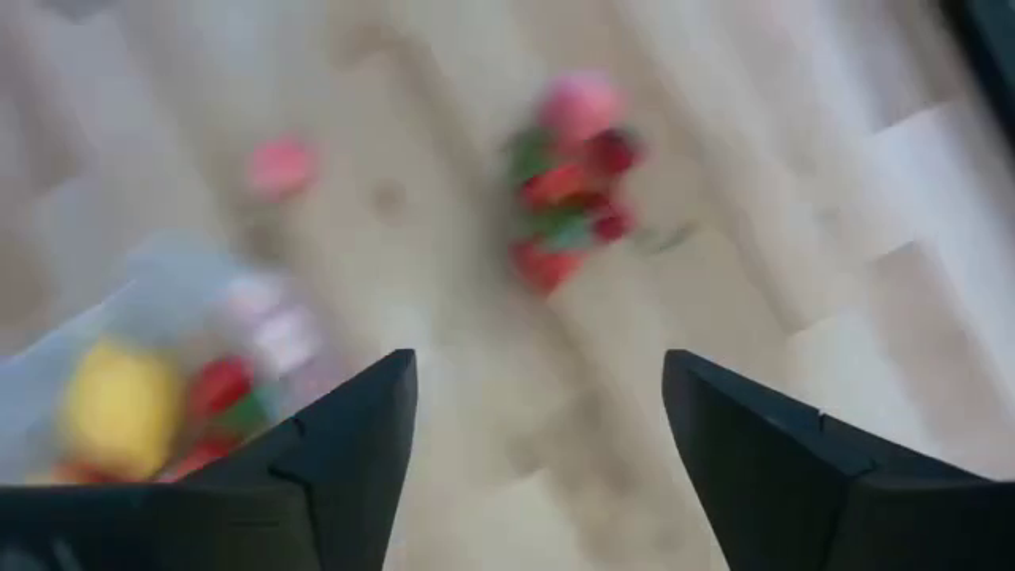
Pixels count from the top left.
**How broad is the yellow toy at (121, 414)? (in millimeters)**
50mm

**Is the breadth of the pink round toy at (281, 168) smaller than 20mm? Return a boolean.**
False

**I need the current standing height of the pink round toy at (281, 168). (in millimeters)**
20mm

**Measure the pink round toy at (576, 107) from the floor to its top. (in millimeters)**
18mm

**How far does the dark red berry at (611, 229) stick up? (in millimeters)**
19mm

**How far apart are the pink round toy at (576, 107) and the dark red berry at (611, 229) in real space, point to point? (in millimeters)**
60mm

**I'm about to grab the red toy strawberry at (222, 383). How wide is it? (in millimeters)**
21mm

